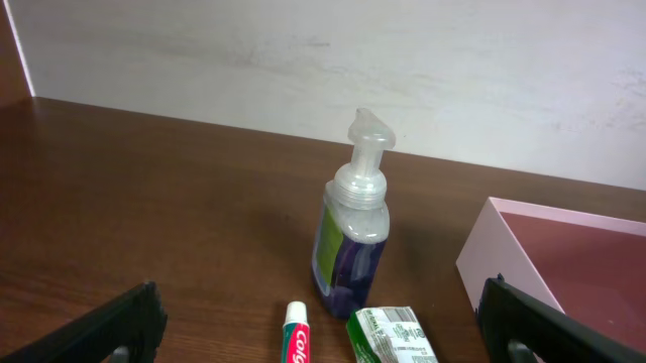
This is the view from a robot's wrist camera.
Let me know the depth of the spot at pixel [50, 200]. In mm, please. About 370 millimetres.
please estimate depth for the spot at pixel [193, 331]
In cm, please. Estimated at 25.9 centimetres.
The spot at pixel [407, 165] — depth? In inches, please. It's about 23.2 inches away.
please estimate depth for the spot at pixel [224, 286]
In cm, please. Its depth is about 30.1 centimetres.
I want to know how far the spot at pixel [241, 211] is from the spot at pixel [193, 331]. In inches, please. Around 6.6 inches.
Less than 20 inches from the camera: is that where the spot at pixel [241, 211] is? yep
